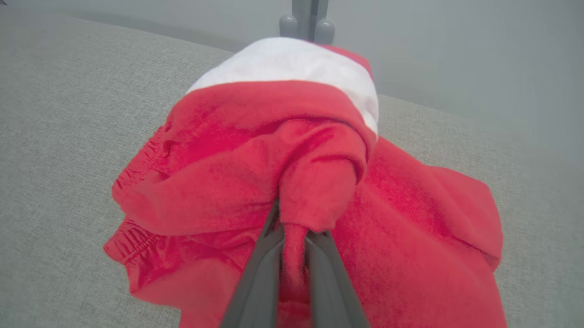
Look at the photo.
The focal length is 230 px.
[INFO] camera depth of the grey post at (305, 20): 40.9 centimetres.
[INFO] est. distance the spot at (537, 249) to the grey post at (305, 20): 46.3 centimetres.
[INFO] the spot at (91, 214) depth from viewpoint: 16.8 centimetres.
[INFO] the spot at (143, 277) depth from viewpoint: 13.1 centimetres.
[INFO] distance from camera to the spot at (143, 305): 15.0 centimetres.
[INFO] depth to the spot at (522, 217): 19.7 centimetres.
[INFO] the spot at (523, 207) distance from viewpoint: 20.1 centimetres.
